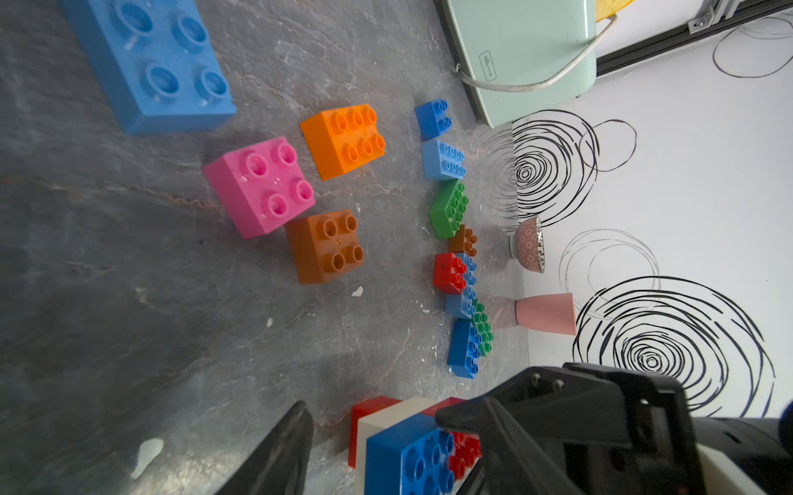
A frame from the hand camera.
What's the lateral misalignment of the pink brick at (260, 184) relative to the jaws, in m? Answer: 0.055 m to the left.
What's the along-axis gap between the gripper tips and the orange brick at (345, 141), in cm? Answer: Roughly 10.7 cm.
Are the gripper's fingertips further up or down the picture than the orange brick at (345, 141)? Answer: Down.
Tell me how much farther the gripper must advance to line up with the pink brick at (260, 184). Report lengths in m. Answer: Roughly 0.051 m.
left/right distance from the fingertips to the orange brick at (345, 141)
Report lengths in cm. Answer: 2.8 cm to the left.
